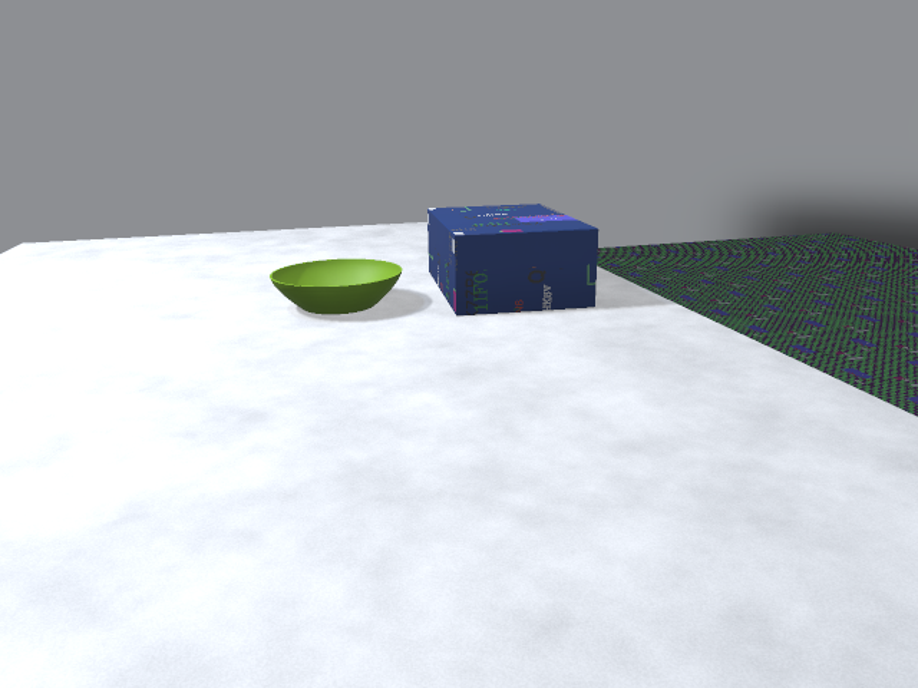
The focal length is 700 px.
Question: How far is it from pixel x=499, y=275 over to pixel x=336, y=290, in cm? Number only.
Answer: 12.6

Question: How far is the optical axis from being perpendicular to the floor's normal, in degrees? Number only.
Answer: 18

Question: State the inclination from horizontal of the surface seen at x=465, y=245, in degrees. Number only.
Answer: 90

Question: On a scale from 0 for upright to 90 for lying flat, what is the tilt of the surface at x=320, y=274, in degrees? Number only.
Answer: 38

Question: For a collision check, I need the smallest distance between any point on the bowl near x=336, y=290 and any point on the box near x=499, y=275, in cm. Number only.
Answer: 3.6

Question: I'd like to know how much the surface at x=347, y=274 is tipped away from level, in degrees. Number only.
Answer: 51

